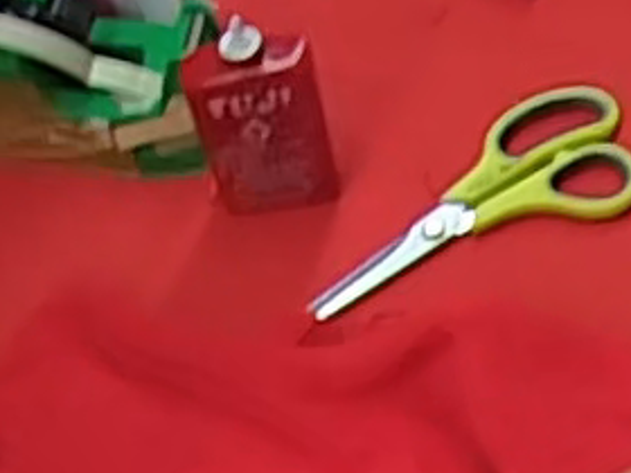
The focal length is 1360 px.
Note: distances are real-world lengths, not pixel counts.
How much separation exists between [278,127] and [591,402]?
17.9cm

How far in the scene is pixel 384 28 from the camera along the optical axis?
0.723m

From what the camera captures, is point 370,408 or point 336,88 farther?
point 336,88

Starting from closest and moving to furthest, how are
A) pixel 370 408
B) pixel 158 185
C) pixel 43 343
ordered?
pixel 370 408 → pixel 43 343 → pixel 158 185

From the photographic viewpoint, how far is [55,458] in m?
0.575

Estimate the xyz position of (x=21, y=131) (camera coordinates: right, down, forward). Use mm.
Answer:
(-141, -50, 663)

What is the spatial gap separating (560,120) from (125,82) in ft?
0.673

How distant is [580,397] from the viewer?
54.5 centimetres

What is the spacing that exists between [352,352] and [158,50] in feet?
0.590

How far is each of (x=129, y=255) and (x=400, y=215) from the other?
0.457 ft

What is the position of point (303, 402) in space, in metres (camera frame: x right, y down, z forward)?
(-0.005, 0.069, 0.571)

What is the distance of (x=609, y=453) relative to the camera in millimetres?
544

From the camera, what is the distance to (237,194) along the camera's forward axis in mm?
636

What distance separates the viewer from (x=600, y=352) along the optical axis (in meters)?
0.550

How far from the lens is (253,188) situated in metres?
0.624

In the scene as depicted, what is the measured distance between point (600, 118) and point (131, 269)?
0.802ft

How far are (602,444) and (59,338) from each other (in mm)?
242

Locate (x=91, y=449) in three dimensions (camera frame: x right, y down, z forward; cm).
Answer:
(-9.4, 9.0, 57.5)

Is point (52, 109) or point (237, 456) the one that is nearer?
point (237, 456)

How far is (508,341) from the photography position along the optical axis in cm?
54.5

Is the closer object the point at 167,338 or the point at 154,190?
the point at 167,338

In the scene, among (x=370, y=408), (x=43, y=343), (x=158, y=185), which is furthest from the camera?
(x=158, y=185)

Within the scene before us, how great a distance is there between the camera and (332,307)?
24.07 inches
